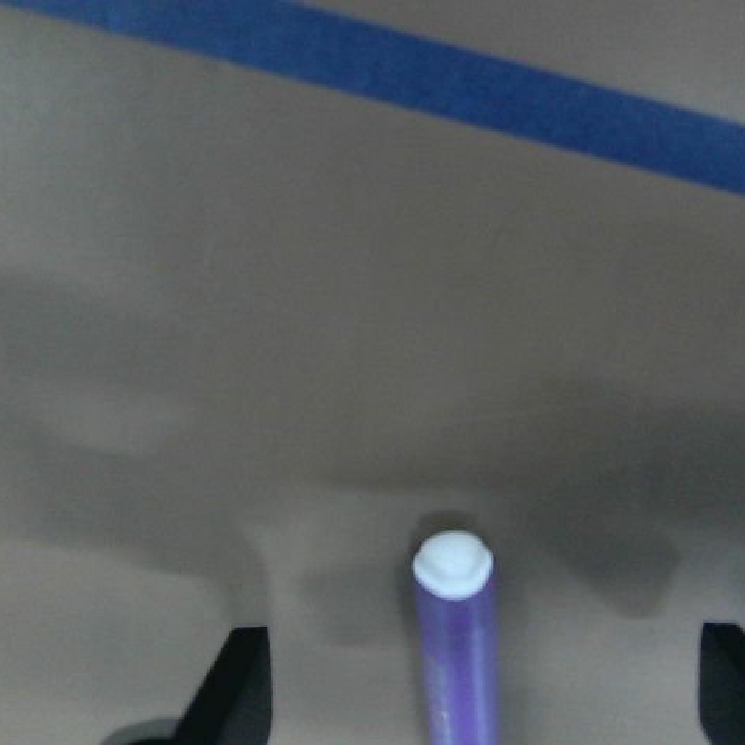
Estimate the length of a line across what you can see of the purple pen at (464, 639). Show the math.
Physical size ≈ 1.6 cm
Endpoints: (421, 642), (496, 638)
Apparent size = √((496 − 421)² + (642 − 638)²) = 75 px
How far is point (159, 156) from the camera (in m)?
0.109
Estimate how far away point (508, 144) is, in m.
0.109
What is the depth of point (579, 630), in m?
0.155
